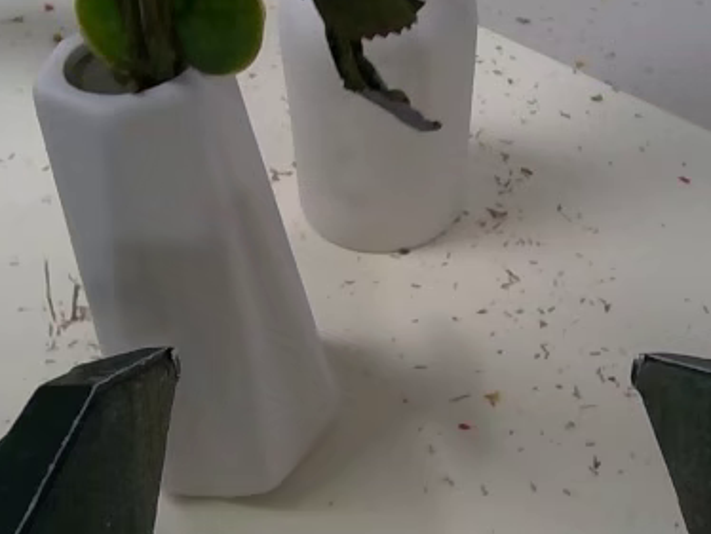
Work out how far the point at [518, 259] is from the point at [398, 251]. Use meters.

Just about 0.052 meters.

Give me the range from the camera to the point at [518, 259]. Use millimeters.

Looks like 330 millimeters.

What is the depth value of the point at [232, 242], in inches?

Looks like 7.3 inches.

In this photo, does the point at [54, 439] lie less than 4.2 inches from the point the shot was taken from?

yep

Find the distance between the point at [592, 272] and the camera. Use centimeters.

Approximately 32.3 centimeters.

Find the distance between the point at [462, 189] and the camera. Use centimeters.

The point at [462, 189] sits about 34.1 centimeters away.

